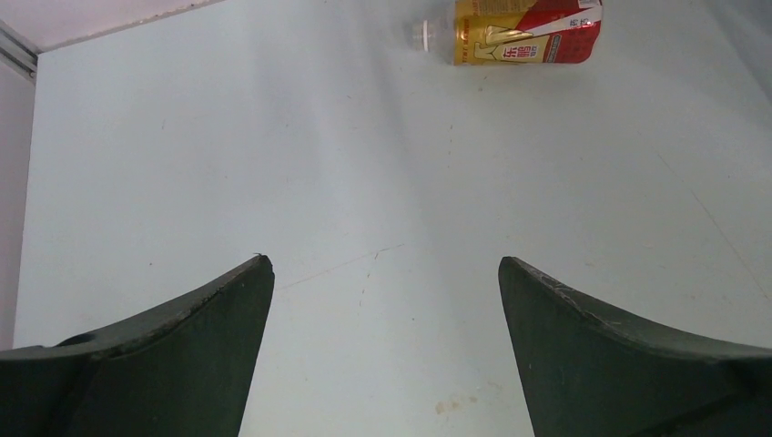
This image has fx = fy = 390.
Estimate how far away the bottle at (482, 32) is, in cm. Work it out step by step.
True span ≈ 18.3 cm
Edge pixels: (411, 32), (599, 32)
Span in the image = 599 - 411 = 188 px
Depth = focal length * true span / span in the image = 390 * 18.3 / 188 = 38.0 cm
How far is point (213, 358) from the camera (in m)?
0.110
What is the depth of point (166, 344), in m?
0.087
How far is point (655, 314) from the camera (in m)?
0.328
